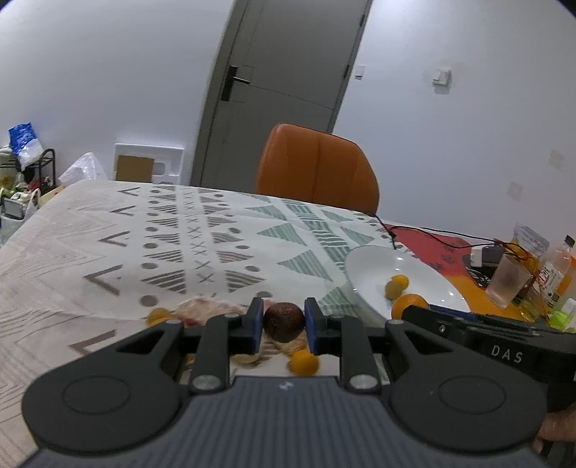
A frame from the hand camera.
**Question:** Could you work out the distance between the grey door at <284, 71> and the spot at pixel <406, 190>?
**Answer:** ~1086 millimetres

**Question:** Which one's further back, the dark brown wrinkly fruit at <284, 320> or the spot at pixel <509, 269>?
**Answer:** The spot at pixel <509, 269> is further away.

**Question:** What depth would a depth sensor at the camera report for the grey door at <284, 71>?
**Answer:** I'd estimate 1492 millimetres.

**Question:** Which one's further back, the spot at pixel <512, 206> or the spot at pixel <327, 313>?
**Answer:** The more distant is the spot at pixel <512, 206>.

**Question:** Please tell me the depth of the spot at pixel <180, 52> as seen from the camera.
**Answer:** I'd estimate 1225 millimetres.

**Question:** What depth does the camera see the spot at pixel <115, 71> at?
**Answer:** The spot at pixel <115, 71> sits about 1135 millimetres away.

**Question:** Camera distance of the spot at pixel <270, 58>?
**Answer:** Looks like 1420 millimetres.

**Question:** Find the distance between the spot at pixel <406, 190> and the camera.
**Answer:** About 1186 millimetres from the camera.

